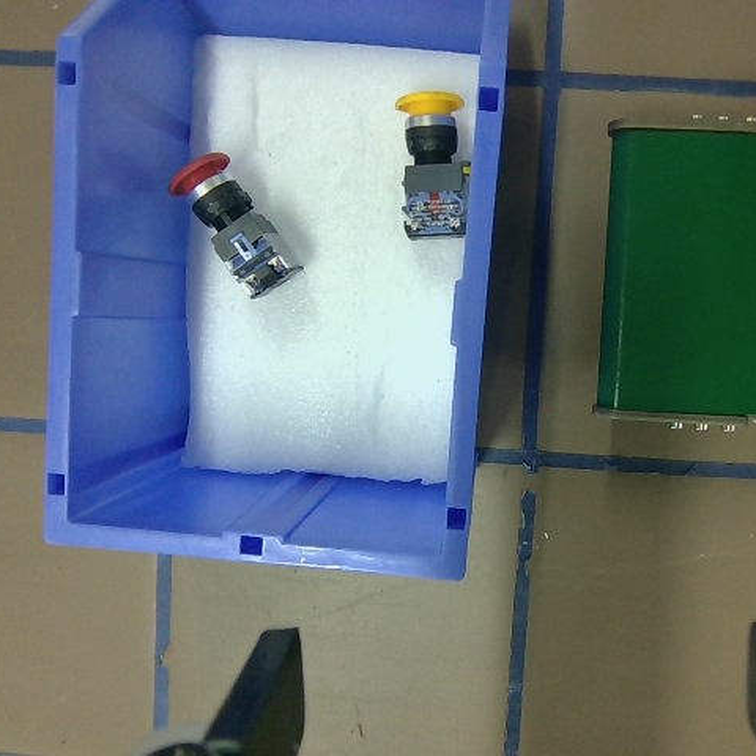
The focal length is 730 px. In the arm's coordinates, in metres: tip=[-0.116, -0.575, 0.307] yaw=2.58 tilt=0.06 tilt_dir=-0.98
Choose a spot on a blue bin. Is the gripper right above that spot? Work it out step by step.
Blue bin: at (120, 492)
Where the gripper would land: (507, 429)
Gap right in the image ≈ -0.204 m
Gap up in the image ≈ -0.017 m
Image right, in the arm's axes = (cos(yaw), sin(yaw)) = (cos(2.58), sin(2.58)) = (-0.846, 0.533)
Image up, in the arm's axes = (-sin(yaw), cos(yaw)) = (-0.533, -0.846)
Move = gap right × image right + gap up × image up = -0.204 × (-0.846, 0.533) + (-0.017) × (-0.533, -0.846) = (0.182, -0.094) m
Target = tip + move = (-0.116, -0.575) + (0.182, -0.094) = (0.066, -0.669) m
Distance to move = √(0.182² + (-0.094)²) = 0.205 m
Lined up (within 0.02 m)? 0.205 ≥ 0.02, so no
